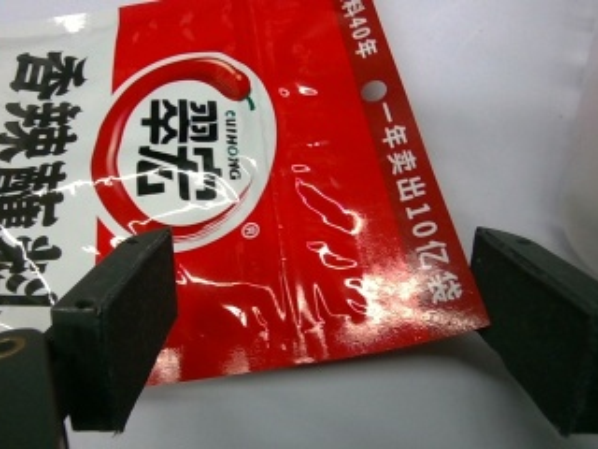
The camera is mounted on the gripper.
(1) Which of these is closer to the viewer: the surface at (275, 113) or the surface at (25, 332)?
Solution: The surface at (25, 332).
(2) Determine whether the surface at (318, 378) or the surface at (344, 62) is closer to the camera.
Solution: The surface at (318, 378).
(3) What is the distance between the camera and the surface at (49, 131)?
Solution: About 0.141 m.
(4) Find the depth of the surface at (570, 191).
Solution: About 0.122 m.
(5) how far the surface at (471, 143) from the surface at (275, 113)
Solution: About 0.065 m.
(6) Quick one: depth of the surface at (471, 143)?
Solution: About 0.132 m.
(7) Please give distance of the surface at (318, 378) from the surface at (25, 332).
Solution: About 0.067 m.
